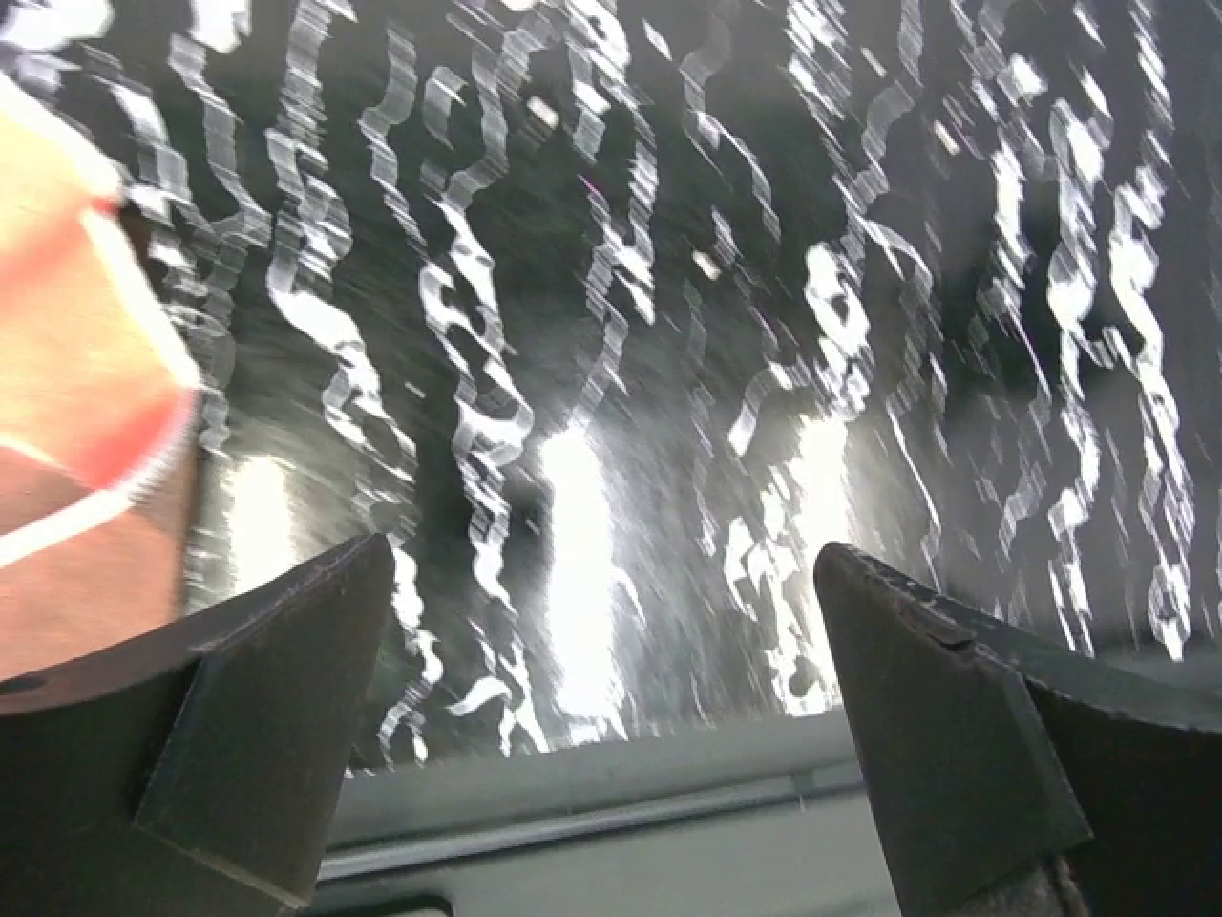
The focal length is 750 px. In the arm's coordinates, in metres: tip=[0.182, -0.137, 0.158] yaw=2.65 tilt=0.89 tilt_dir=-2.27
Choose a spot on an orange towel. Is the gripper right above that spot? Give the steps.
Orange towel: at (100, 381)
Spot straight below the gripper: (512, 513)
Error right in the image ≈ -0.145 m
Error up in the image ≈ 0.046 m
Image right, in the arm's axes = (cos(yaw), sin(yaw)) = (cos(2.65), sin(2.65)) = (-0.882, 0.472)
Image up, in the arm's axes = (-sin(yaw), cos(yaw)) = (-0.472, -0.882)
Move = error right × image right + error up × image up = -0.145 × (-0.882, 0.472) + 0.046 × (-0.472, -0.882) = (0.106, -0.109) m
New position = tip + move = (0.182, -0.137) + (0.106, -0.109) = (0.288, -0.246) m
Length of the move = √(0.106² + (-0.109)²) = 0.152 m
Lined up (within 0.02 m)? 0.152 ≥ 0.02, so no
